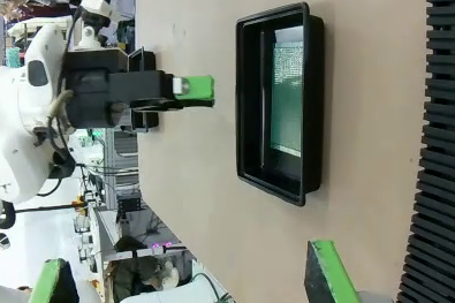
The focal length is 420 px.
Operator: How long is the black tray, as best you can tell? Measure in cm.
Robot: About 19.2 centimeters.
